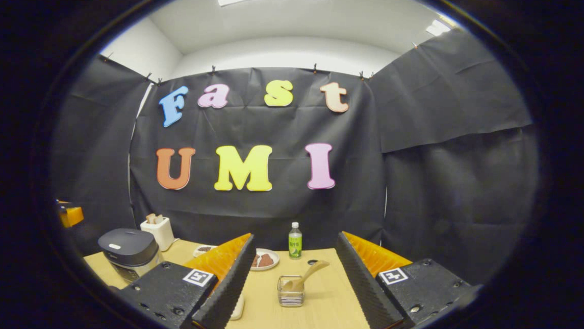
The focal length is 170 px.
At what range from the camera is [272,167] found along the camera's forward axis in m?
1.007

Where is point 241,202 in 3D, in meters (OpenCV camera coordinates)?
(-0.308, 0.261, 0.947)

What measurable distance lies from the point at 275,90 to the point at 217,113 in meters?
0.469

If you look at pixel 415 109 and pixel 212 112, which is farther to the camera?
pixel 212 112

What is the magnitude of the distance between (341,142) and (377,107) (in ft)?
1.599

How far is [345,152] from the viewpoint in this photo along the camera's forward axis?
1.022 meters

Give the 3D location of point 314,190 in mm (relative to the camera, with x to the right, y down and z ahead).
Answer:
(137, 174, 967)

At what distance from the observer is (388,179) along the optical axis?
3.081 feet

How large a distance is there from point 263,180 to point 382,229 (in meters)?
0.878

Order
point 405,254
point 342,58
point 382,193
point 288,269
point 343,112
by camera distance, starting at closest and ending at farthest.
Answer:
point 288,269 < point 405,254 < point 382,193 < point 343,112 < point 342,58

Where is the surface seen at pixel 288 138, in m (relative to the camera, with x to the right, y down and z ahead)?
(-0.020, -0.188, 1.049)

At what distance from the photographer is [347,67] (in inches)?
51.95

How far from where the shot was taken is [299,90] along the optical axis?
44.78 inches

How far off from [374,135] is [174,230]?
1.595m

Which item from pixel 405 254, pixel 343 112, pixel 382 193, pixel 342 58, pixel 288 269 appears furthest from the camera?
pixel 342 58

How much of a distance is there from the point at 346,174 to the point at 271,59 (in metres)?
1.357

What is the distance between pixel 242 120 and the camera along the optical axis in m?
1.049

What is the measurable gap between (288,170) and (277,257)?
56.2 cm

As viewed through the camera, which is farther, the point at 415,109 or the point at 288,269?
the point at 415,109

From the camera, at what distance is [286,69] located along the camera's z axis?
1170 mm

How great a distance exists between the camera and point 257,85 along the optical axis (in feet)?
3.646

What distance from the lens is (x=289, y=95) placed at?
43.87 inches

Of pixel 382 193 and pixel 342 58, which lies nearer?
pixel 382 193
